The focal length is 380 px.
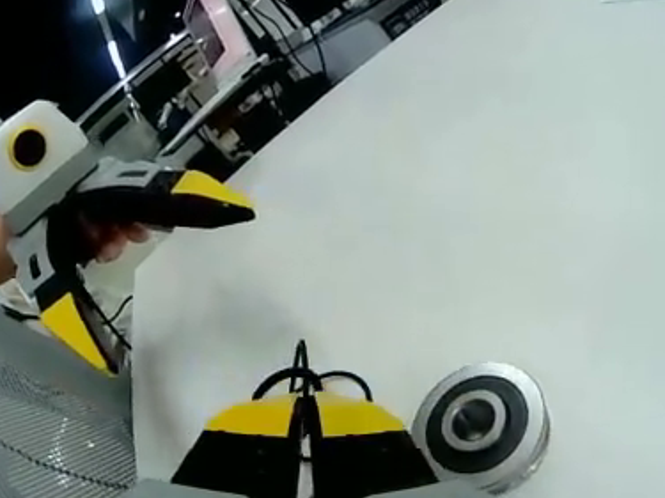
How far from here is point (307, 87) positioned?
2401 mm

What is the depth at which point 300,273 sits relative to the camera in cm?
24.9

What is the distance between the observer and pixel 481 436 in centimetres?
9.1

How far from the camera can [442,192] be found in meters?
0.221

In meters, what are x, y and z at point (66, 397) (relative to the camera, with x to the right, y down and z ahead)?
(-0.201, 0.123, 0.222)

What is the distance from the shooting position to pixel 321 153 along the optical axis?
406mm

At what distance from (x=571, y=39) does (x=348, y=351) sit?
1.060 feet

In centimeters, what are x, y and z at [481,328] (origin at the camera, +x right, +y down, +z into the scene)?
(5.9, 3.2, 13.9)

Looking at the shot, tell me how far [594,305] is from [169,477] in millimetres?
216

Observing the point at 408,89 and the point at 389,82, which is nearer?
the point at 408,89

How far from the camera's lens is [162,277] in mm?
423

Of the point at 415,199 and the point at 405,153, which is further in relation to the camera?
the point at 405,153

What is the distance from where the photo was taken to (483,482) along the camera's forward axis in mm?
83

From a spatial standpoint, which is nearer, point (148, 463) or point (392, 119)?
point (148, 463)

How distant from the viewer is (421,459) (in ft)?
0.232

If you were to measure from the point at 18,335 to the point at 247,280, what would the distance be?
214 mm

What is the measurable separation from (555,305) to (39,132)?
0.277 m
